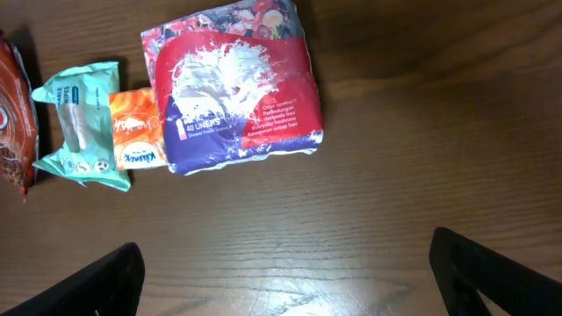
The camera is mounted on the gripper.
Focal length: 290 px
Is the teal packet at [79, 88] inside a full-height crop that spans from the image's left edge to the gripper?

Yes

In the camera view, is neither 'the gripper is left of the orange packet at [135, 118]' nor 'the orange packet at [135, 118] is right of the gripper' false?

No

Hand placement for shoving the orange packet at [135, 118] toward the gripper: right or left side of it, from the camera's view?

Left

